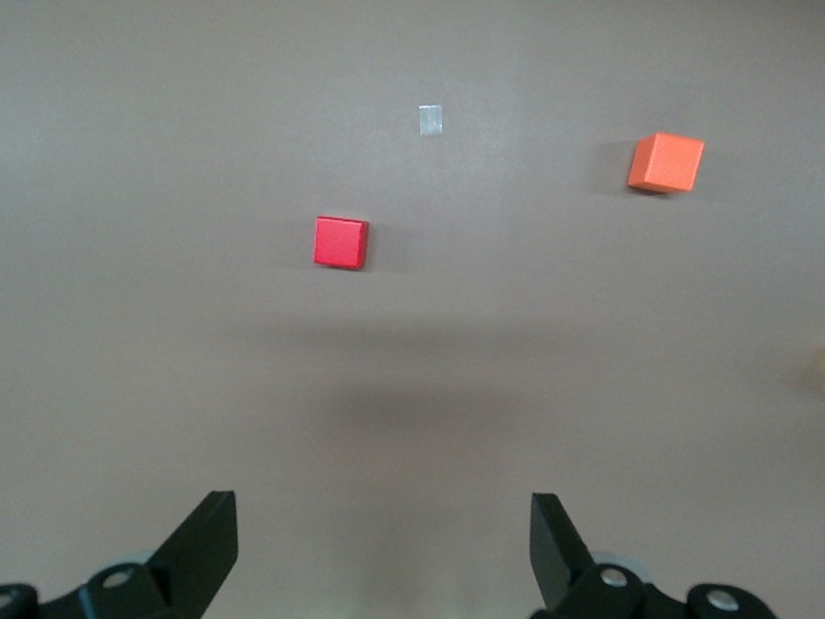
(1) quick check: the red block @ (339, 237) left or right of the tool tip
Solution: left
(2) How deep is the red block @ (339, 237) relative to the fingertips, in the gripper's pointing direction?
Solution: 35.8 cm
